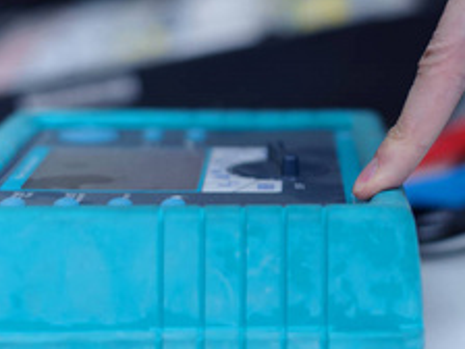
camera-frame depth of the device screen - 50.9 centimetres
